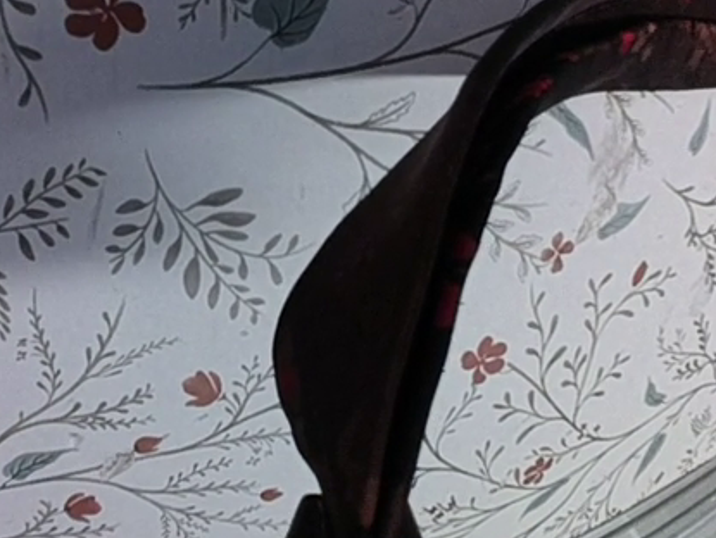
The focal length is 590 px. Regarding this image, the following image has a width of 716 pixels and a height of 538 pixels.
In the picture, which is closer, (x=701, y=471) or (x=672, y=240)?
(x=672, y=240)

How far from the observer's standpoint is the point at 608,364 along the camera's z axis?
239 mm

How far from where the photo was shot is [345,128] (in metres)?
0.154

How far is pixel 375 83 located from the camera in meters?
0.153

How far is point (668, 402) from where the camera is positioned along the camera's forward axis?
0.909 ft

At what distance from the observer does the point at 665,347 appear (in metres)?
0.257

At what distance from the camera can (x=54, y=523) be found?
15.7cm

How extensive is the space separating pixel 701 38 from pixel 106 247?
22.7 cm

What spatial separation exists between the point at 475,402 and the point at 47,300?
5.83 inches

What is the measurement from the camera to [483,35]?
0.162 m

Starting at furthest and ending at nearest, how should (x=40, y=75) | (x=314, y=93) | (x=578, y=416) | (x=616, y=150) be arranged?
(x=578, y=416)
(x=616, y=150)
(x=314, y=93)
(x=40, y=75)

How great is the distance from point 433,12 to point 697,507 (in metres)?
0.387

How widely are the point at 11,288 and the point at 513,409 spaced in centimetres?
17.9

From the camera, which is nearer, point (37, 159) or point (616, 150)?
point (37, 159)

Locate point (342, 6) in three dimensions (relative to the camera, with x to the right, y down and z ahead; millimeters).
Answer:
(-4, -68, 142)

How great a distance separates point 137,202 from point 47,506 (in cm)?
10.0

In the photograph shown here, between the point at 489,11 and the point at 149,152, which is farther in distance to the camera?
the point at 489,11

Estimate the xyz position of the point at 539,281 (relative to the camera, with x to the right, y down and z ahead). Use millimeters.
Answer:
(64, 5, 203)

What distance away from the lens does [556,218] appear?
19.7cm

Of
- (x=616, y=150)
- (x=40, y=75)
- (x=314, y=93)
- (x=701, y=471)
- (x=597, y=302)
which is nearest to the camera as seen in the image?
(x=40, y=75)

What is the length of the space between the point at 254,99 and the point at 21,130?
0.058m

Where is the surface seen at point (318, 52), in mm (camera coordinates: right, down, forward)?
(-10, -55, 144)

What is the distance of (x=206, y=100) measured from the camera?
0.136 meters
